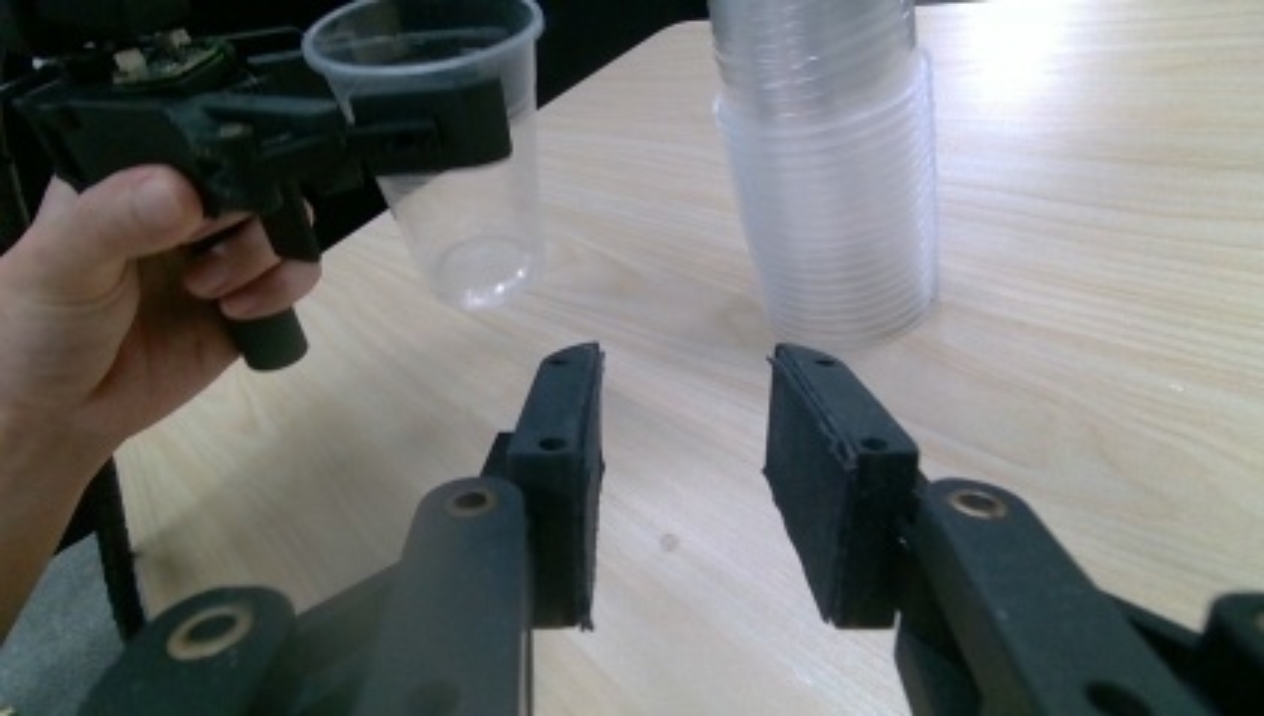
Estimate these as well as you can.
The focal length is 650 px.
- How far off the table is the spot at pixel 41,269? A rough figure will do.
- ~14 cm
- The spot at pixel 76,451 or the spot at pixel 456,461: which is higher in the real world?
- the spot at pixel 76,451
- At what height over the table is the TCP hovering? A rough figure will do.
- ~10 cm
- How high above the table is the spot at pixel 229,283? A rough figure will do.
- ~11 cm
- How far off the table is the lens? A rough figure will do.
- ~18 cm
